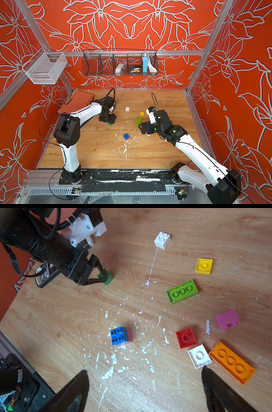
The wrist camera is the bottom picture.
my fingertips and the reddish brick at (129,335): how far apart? It measures 20.8 cm.
